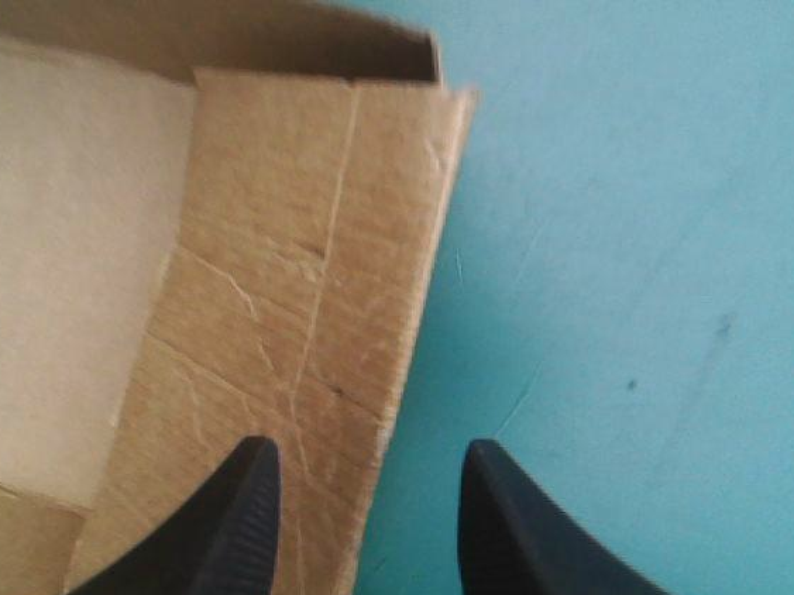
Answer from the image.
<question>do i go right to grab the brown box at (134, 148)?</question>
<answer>no</answer>
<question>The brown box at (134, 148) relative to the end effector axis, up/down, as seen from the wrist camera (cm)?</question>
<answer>I'd say 3.7 cm up.</answer>
